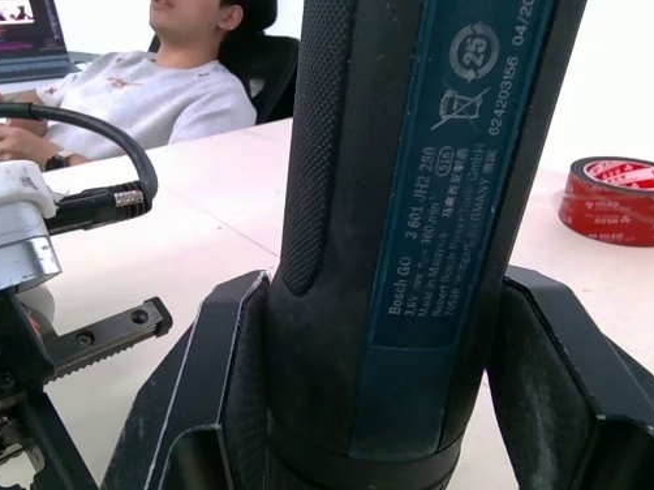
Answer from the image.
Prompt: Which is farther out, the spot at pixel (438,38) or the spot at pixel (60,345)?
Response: the spot at pixel (60,345)

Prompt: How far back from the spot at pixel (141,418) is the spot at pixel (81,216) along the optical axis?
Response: around 2.3 inches

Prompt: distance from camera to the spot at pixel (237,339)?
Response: around 2.7 inches

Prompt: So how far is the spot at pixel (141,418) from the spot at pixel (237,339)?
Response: around 0.6 inches

